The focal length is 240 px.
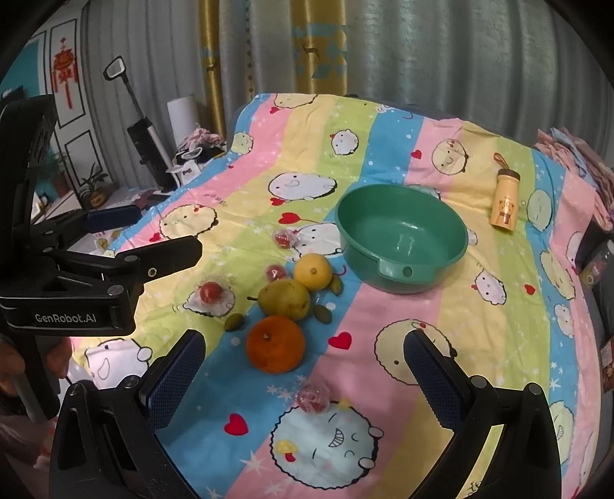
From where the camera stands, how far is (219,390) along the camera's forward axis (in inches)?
9.10

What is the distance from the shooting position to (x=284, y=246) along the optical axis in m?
0.397

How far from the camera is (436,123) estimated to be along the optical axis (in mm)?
459

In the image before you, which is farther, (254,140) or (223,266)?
(254,140)

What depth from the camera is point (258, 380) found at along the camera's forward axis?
241 mm

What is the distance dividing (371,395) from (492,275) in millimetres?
302

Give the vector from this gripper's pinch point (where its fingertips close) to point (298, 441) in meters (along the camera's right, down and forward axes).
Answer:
(-0.008, 0.144, 0.059)

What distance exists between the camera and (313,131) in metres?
0.589

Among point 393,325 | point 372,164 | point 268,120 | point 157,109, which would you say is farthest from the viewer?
point 157,109

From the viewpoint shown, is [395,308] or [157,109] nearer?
[395,308]

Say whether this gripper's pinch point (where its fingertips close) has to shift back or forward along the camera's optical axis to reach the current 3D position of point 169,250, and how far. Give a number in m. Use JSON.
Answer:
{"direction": "back", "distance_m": 0.020}

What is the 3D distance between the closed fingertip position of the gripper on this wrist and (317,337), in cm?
16.3

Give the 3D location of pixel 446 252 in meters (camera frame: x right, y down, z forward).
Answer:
(0.233, -0.016, 0.340)

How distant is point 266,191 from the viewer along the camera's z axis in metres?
0.548

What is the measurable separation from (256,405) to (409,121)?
669 millimetres

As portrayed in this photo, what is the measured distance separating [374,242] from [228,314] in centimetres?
26.6

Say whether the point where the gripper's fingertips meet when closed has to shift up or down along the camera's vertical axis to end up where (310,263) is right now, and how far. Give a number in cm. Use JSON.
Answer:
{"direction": "up", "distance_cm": 3.6}

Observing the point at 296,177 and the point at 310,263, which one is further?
the point at 296,177

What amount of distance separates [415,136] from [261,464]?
2.259 feet

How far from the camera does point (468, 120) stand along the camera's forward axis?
0.692 metres

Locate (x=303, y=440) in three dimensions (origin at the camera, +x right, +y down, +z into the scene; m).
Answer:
(-0.002, 0.179, 0.190)

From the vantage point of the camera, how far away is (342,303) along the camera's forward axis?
317 millimetres

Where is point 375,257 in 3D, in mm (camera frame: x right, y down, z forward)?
(82, -6, 267)

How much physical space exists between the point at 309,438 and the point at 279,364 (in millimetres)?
86

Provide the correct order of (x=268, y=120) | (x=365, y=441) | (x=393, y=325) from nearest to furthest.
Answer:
(x=365, y=441) → (x=393, y=325) → (x=268, y=120)

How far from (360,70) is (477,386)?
3.511ft

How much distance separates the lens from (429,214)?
1.215ft
